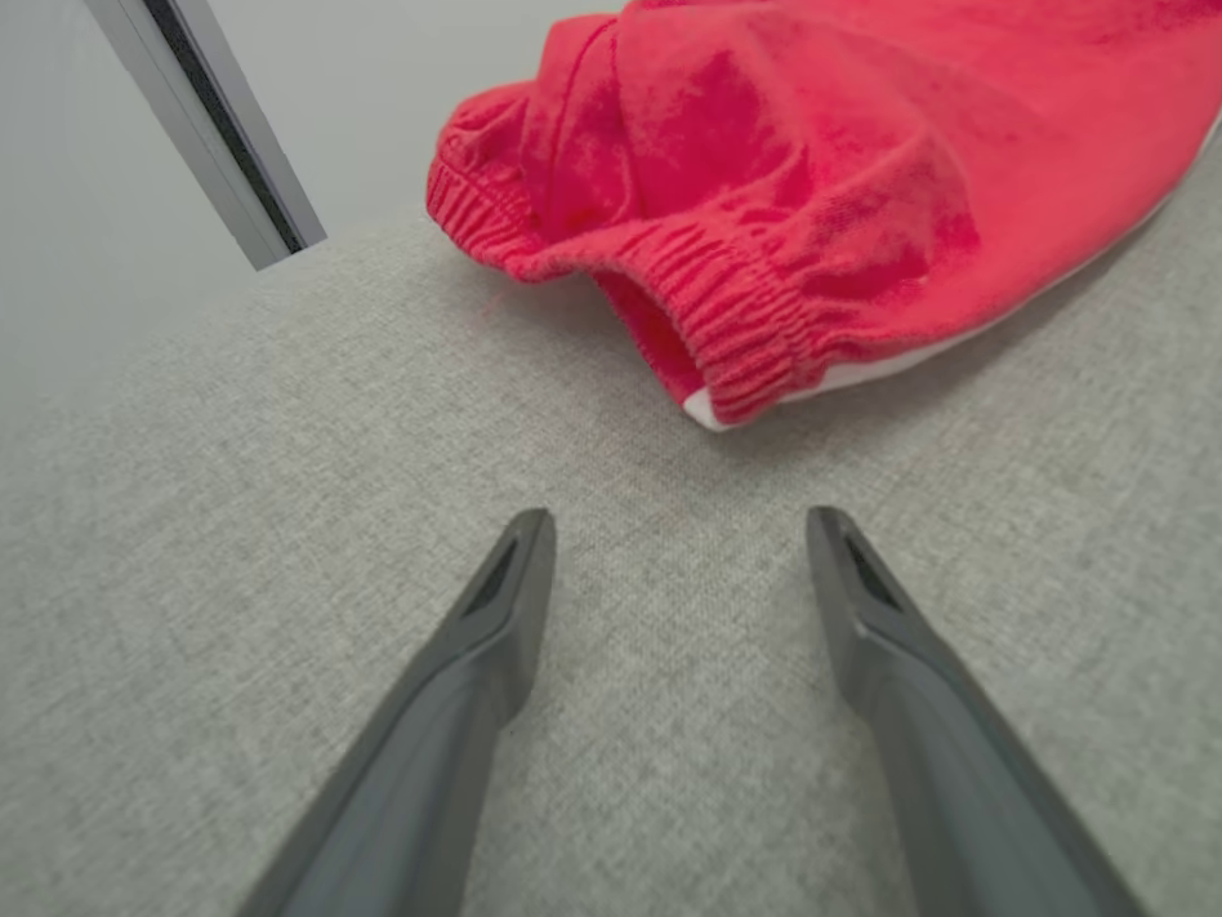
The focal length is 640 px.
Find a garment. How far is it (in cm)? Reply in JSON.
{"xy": [825, 167], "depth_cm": 12.1}
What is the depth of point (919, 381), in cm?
13.3
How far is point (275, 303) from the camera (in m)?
0.208
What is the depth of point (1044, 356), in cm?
13.4
